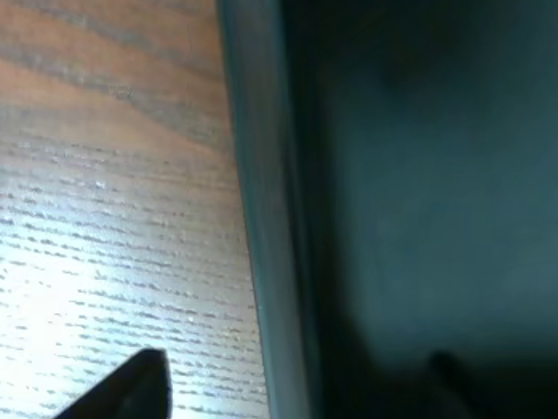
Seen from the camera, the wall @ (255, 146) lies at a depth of 145 millimeters.
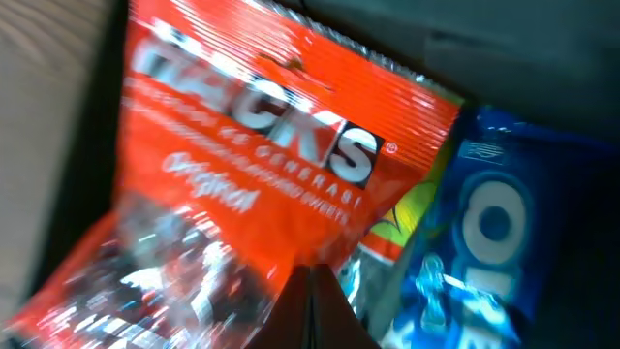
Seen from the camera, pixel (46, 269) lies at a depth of 131 millimeters.
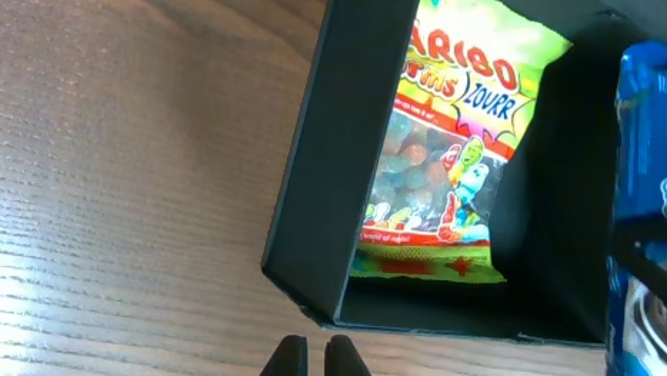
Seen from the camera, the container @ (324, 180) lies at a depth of 224 millimeters.
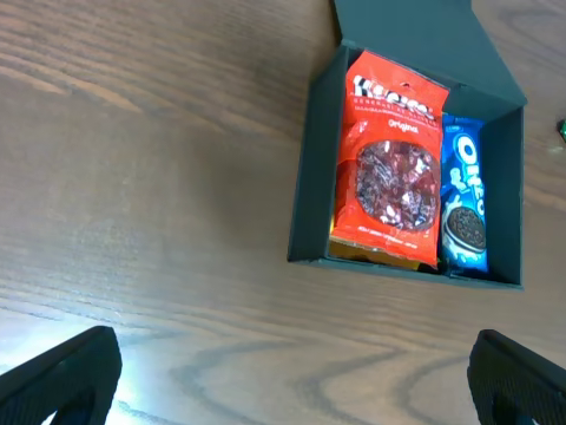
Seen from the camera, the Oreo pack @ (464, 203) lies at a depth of 370 millimeters.
